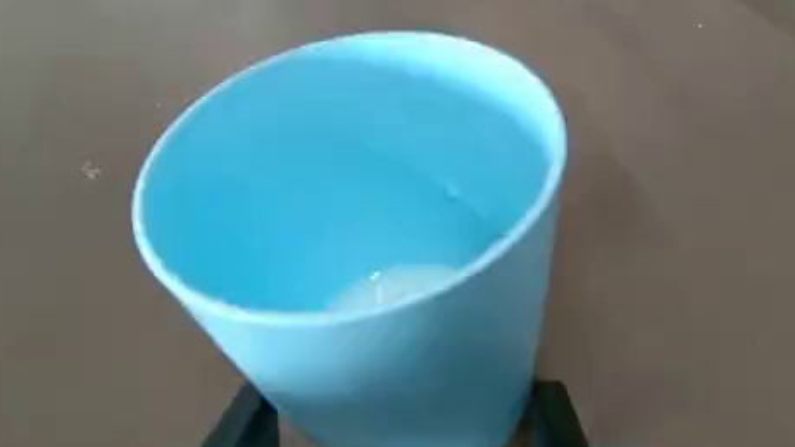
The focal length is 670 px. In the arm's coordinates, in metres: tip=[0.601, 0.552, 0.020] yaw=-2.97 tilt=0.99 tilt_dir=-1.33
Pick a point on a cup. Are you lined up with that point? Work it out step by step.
Cup: pixel (354, 251)
Going straight down, the gripper lands at: (417, 431)
Gap right in the image ≈ -0.012 m
Gap up in the image ≈ 0.035 m
Image right, in the arm's axes = (cos(yaw), sin(yaw)) = (cos(-2.97), sin(-2.97)) = (-0.985, -0.171)
Image up, in the arm's axes = (-sin(yaw), cos(yaw)) = (0.171, -0.985)
Move = gap right × image right + gap up × image up = -0.012 × (-0.985, -0.171) + 0.035 × (0.171, -0.985) = (0.018, -0.032) m
Goal = tip + move = (0.601, 0.552) + (0.018, -0.032) = (0.619, 0.520) m
Distance to move = √(0.018² + (-0.032)²) = 0.037 m
Lined up (within 0.02 m)? 0.037 ≥ 0.02, so no
